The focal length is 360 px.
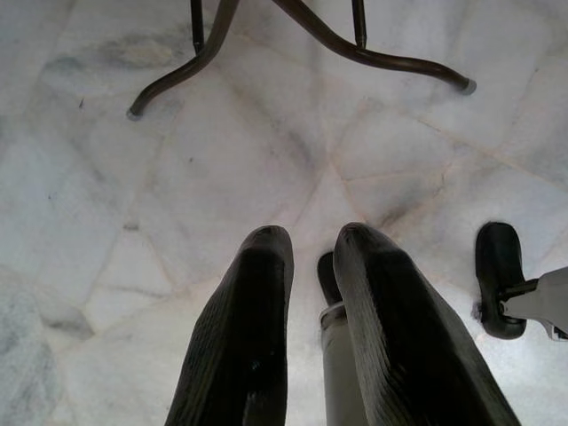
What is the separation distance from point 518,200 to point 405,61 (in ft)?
1.024

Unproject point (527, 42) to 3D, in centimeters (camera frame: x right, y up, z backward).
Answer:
(41.9, 29.6, -63.5)

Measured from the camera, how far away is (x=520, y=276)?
0.586 metres

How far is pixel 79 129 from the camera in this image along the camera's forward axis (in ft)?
2.458

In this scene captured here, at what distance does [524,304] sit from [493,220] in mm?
159

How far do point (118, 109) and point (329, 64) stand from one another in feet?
1.403

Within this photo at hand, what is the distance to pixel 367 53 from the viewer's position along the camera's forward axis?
1.717 feet

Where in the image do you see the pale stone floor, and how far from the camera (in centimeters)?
(107,177), 72.9 centimeters

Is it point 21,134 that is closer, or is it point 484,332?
point 484,332

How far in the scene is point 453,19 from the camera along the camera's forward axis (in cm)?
64.9

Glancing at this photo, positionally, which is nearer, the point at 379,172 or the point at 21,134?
the point at 379,172

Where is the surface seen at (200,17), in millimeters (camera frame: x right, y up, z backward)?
(-168, 377, -705)

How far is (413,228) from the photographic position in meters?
0.646

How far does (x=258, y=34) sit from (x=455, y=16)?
357 mm

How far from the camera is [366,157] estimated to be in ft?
2.165

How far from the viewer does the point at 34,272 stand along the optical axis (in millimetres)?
744

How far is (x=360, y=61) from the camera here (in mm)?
528

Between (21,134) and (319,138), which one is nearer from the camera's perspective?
(319,138)
